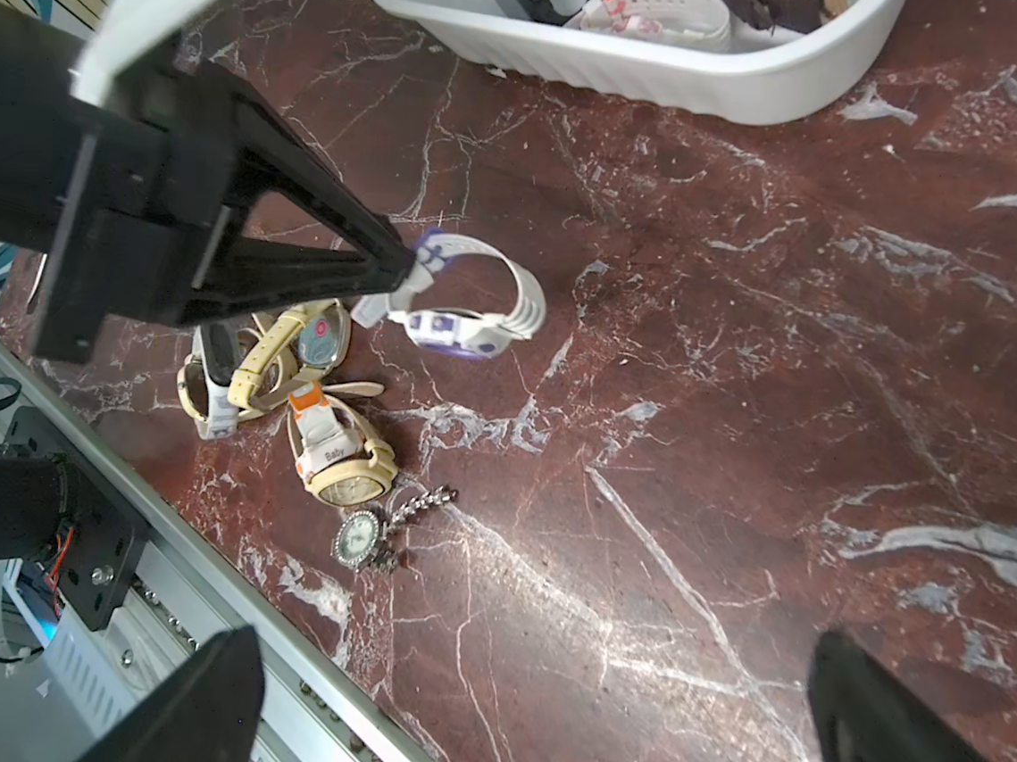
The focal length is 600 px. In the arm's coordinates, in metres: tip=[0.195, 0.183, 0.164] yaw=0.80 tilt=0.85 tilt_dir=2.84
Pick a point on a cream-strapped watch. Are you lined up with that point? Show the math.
Cream-strapped watch: at (345, 462)
Spot straight below the gripper: (712, 567)
Offset right in the picture ≈ -0.160 m
Offset up in the picture ≈ 0.037 m
Picture right, in the arm's axes = (cos(yaw), sin(yaw)) = (cos(0.80), sin(0.80)) = (0.697, 0.717)
Picture up, in the arm's axes = (-sin(yaw), cos(yaw)) = (-0.717, 0.697)
Move = offset right × picture right + offset up × picture up = -0.160 × (0.697, 0.717) + 0.037 × (-0.717, 0.697) = (-0.138, -0.089) m
New position = tip + move = (0.195, 0.183) + (-0.138, -0.089) = (0.057, 0.094) m
Distance to move = √((-0.138)² + (-0.089)²) = 0.164 m
Lined up (within 0.02 m)? 0.164 ≥ 0.02, so no
